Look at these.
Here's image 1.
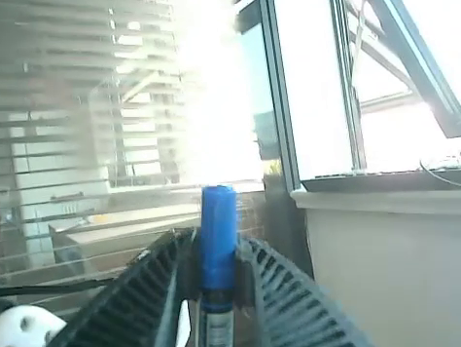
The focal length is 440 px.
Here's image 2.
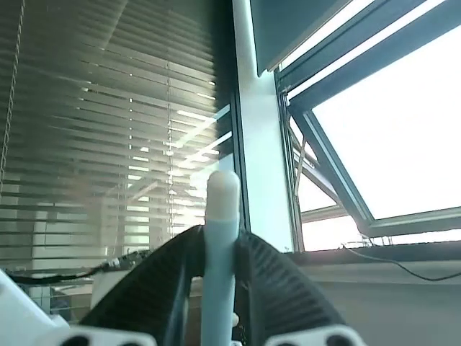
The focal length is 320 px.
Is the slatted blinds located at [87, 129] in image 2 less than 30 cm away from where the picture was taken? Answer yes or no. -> no
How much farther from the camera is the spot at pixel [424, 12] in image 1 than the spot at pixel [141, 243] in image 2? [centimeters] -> 18.1 cm
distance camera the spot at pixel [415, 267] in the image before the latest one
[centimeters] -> roughly 56.2 cm
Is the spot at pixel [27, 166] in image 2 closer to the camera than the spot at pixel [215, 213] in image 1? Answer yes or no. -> no
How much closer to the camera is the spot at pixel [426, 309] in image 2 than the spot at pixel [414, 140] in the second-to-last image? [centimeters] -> 62.9 cm
